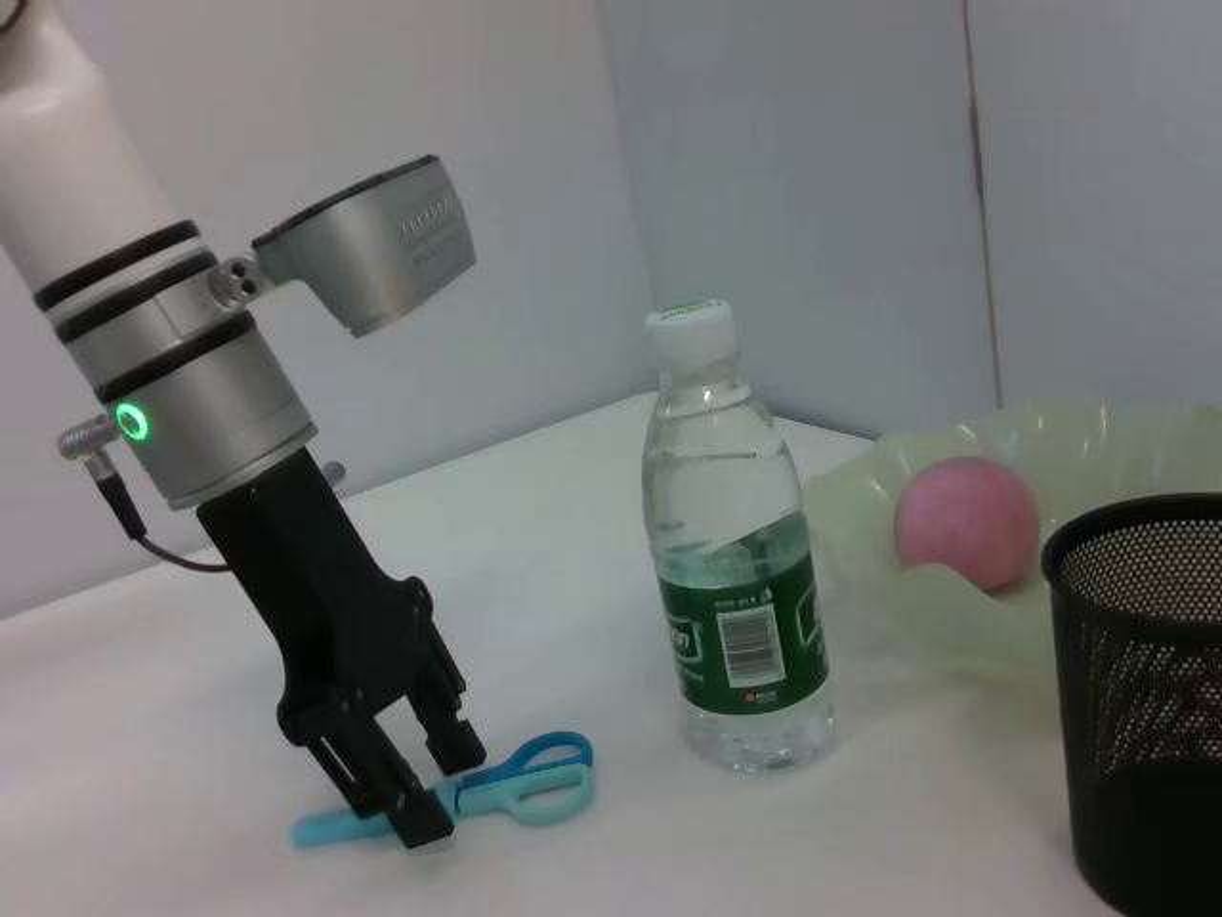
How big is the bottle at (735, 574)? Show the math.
Actual size ~ 17.9 cm
Edge pixels: (688, 304), (769, 768)
Size in pixels = sqrt((769 - 688)**2 + (768 - 304)**2) = 471 px
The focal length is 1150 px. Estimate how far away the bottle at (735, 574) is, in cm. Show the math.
Distance from the camera = focal length * actual size / size in pixels = 1150 * 17.9 / 471 = 43.7 cm
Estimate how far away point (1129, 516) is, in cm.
36.3
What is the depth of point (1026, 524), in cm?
52.2
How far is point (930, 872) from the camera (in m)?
0.38
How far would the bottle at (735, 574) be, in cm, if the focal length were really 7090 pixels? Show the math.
Distance from the camera = focal length * actual size / size in pixels = 7090 * 17.9 / 471 = 269.5 cm
